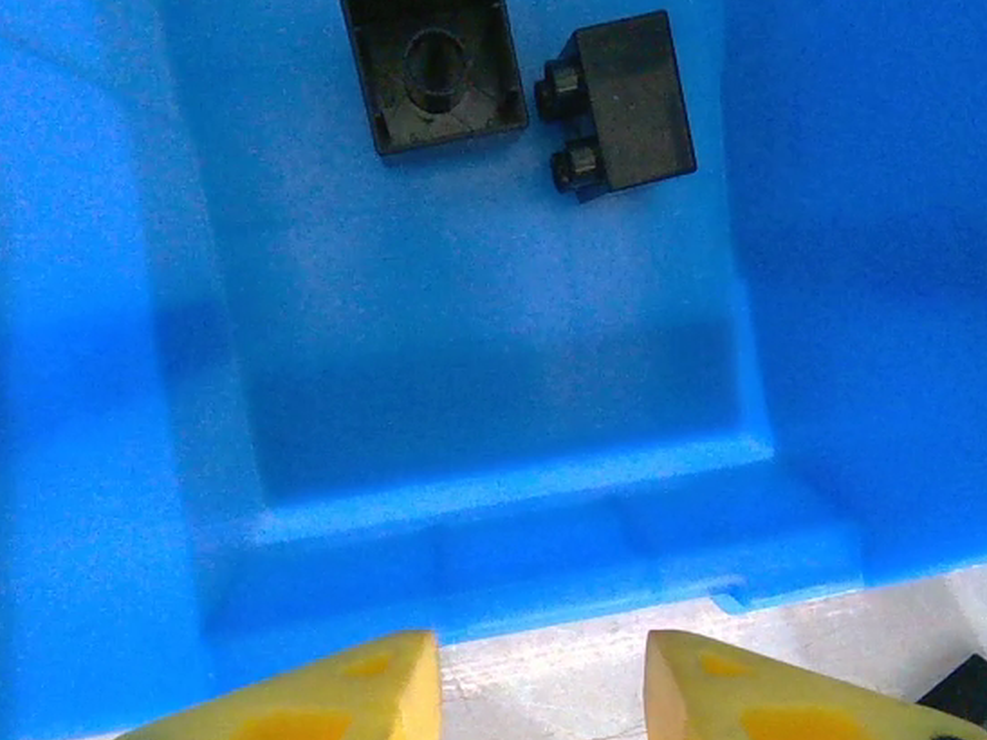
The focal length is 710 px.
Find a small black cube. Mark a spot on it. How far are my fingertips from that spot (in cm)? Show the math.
Where the fingertips would meet: pixel (542, 669), depth ≈ 9.3 cm
Small black cube: pixel (432, 46), depth ≈ 14.2 cm
Forward = object depth − fingertip depth = 14.2 − 9.3 = 4.9 cm
Right of the fingertips ≈ -2.2 cm
Down from the fingertips ≈ -10.7 cm
Straight-line distance = √(forward² + right² + down²) = √(4.9² + (-2.2)² + (-10.7)²) = 12.0 cm
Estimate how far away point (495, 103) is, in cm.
15.5
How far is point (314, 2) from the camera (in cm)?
15.6
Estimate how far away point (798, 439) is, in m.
0.169
